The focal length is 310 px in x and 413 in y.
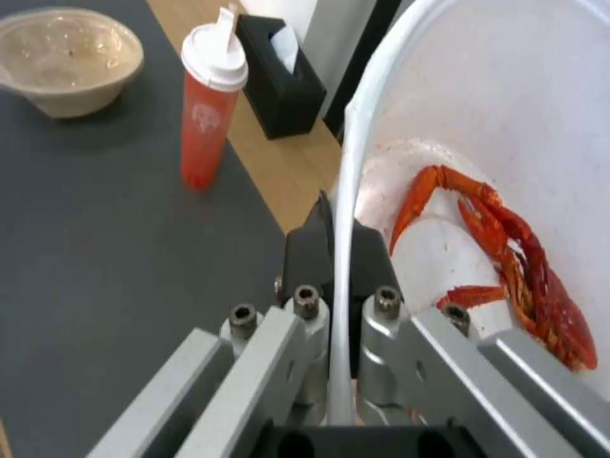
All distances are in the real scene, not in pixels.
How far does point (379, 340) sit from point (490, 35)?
13.9 cm

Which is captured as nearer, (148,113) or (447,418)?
(447,418)

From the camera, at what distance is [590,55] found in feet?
0.508

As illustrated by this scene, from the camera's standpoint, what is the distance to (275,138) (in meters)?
0.680

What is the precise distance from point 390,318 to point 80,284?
443 mm

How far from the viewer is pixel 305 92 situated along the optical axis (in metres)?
0.643

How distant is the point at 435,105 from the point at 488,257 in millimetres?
86

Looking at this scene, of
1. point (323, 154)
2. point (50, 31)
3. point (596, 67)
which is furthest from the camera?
point (323, 154)

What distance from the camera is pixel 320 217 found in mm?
128

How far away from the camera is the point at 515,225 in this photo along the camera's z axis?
0.641 ft

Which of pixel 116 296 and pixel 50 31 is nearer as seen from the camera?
pixel 116 296

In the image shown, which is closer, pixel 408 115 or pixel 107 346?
pixel 408 115

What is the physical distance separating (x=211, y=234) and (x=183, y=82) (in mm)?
285

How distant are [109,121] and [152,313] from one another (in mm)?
278

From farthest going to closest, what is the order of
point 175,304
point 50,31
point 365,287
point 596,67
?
point 50,31, point 175,304, point 596,67, point 365,287

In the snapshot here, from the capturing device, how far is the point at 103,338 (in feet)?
1.252

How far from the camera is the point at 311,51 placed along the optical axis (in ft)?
2.600

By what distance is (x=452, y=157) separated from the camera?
200 millimetres

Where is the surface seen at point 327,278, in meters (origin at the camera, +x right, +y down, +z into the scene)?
(0.007, 0.012, 0.100)

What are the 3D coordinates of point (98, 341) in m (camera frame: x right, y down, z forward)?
(-0.258, 0.105, 0.378)

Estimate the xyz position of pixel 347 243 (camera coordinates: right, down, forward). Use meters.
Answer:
(0.013, 0.004, 0.099)

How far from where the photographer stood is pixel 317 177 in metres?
0.689

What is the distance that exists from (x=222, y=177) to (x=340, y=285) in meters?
0.511
